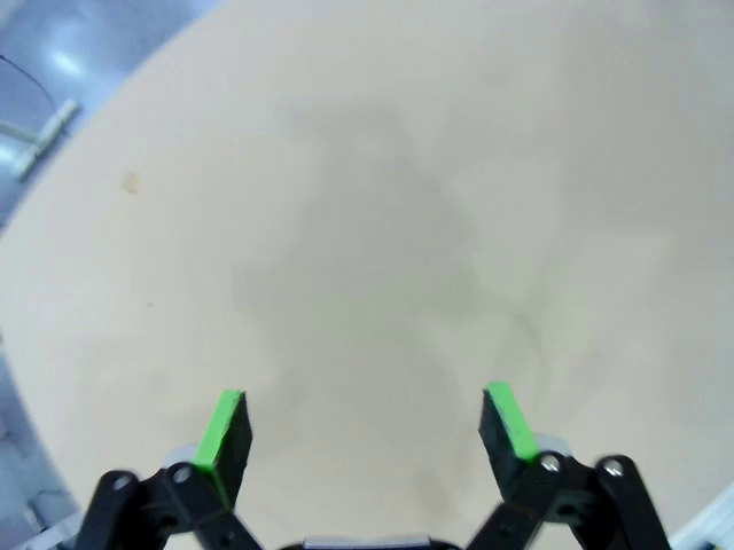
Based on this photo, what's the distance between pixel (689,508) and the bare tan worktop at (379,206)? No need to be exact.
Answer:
344 millimetres.
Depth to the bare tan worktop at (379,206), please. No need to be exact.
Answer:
270 millimetres.
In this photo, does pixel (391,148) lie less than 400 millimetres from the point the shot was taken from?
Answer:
Yes.
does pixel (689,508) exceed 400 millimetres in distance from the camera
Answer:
No.
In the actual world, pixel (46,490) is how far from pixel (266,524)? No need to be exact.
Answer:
2035 millimetres.
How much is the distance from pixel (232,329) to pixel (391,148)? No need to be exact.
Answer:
167 millimetres.
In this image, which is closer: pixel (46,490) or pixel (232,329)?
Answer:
Pixel (232,329).
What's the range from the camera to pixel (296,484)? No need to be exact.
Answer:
274 millimetres.
